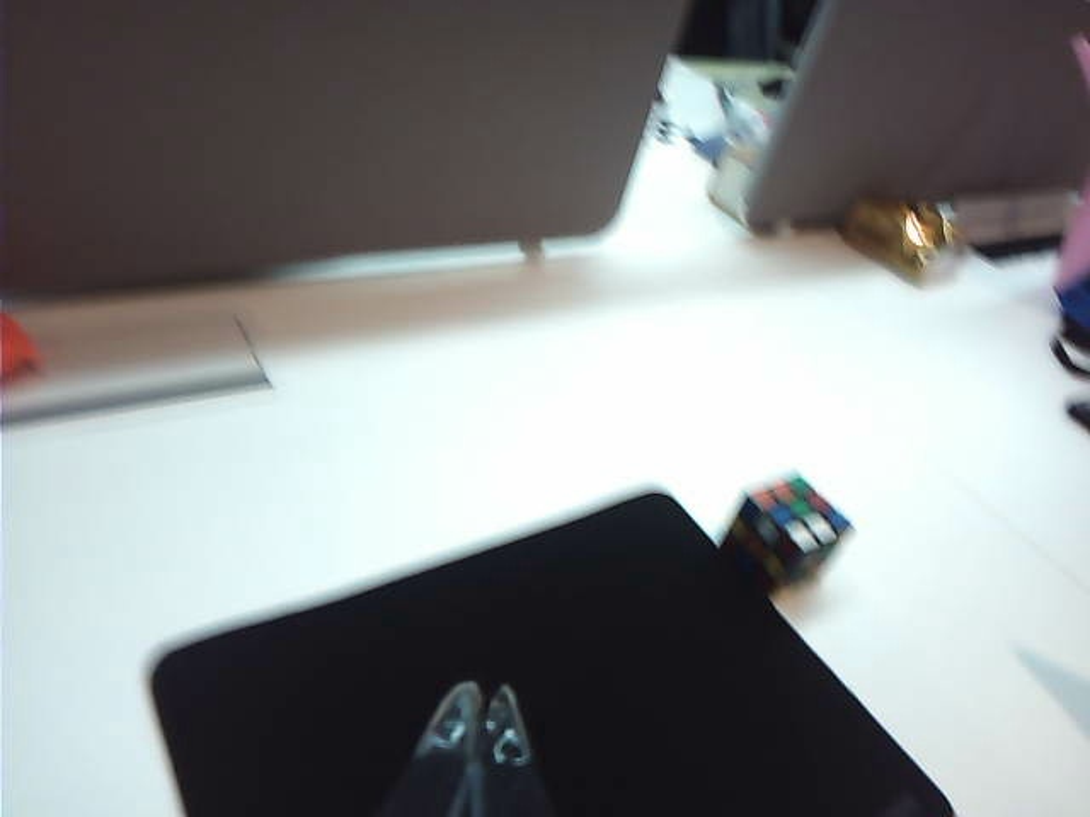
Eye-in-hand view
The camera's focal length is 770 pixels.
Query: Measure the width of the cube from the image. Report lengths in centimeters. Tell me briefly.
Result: Maybe 6.7 cm.
